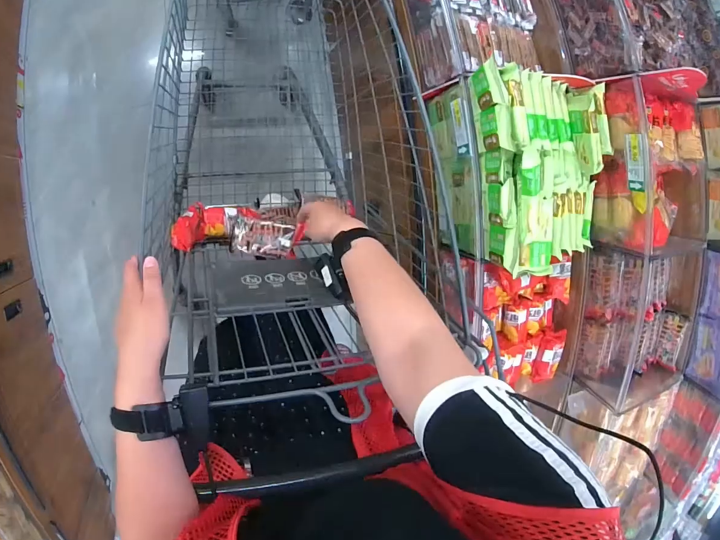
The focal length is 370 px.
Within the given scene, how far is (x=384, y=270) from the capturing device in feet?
1.399

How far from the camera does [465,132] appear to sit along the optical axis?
56.0cm

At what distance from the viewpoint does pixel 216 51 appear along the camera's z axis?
3.645 ft

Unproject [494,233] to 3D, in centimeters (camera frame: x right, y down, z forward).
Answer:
(21.1, -5.4, 54.9)

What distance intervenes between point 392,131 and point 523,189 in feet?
1.505

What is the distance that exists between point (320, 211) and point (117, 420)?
39.6 cm

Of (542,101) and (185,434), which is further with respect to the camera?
(542,101)

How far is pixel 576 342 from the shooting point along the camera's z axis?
2.416 ft

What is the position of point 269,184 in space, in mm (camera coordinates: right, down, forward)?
(-348, -338, 1399)

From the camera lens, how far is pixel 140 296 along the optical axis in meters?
0.330

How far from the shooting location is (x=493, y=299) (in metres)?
0.657

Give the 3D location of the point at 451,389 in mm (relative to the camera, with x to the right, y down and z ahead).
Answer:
(79, 98, 292)

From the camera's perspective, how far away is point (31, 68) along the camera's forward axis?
778 millimetres

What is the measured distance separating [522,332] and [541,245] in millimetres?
243

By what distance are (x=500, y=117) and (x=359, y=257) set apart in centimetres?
29.8

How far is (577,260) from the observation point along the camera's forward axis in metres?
0.705

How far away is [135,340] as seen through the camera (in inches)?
11.97

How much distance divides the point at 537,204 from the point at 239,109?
3.558 ft

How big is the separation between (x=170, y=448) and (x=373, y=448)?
27.3cm
